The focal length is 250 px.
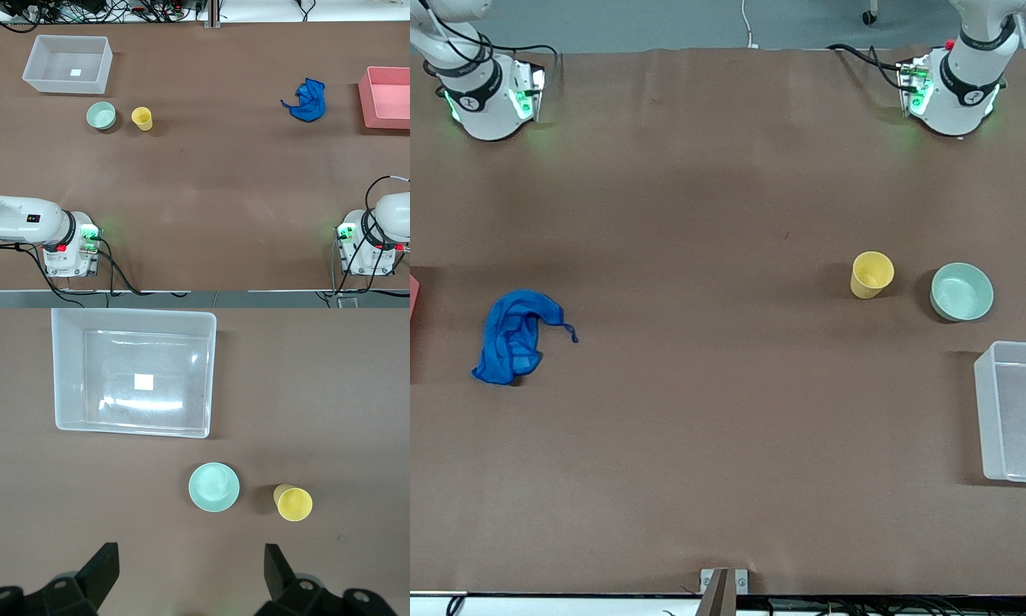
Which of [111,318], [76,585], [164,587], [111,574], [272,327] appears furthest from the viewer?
[164,587]

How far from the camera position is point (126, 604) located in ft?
2.267

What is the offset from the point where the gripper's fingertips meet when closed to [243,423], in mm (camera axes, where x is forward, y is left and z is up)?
(440, -100, 163)

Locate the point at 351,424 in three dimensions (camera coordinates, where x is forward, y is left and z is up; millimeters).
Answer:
(601, -352, 100)

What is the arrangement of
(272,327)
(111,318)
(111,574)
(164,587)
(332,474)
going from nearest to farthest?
(111,574) → (111,318) → (272,327) → (332,474) → (164,587)

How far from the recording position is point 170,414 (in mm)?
604

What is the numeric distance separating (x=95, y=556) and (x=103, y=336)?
0.593m

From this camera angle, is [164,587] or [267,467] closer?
[267,467]

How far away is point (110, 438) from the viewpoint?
0.614m

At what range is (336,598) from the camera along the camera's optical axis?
0.104 metres

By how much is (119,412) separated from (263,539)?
0.491 m

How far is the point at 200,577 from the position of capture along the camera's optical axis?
0.675m

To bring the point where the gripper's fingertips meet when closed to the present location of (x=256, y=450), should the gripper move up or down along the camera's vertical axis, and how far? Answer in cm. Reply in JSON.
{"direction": "up", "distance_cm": 9.8}

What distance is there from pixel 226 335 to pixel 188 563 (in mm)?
582

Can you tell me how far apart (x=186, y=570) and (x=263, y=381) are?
52.3cm

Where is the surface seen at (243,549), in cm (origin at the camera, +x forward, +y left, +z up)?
(66.0, -9.8, -22.4)

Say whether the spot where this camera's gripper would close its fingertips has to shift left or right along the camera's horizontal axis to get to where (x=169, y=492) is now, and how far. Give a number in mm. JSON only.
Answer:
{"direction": "left", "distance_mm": 87}

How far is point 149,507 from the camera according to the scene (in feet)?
2.109

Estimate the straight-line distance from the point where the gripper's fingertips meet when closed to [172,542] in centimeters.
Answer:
52.1

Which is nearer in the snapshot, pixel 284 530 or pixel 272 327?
pixel 272 327

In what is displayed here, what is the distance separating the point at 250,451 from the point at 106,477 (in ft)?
1.219

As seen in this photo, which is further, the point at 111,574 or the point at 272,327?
the point at 272,327

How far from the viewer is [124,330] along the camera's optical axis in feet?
1.863

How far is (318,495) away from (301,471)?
2.99 inches

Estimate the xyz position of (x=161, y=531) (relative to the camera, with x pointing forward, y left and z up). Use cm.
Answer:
(65.4, 11.9, -17.6)

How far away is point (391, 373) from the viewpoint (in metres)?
0.581

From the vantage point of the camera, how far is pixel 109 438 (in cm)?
61.3
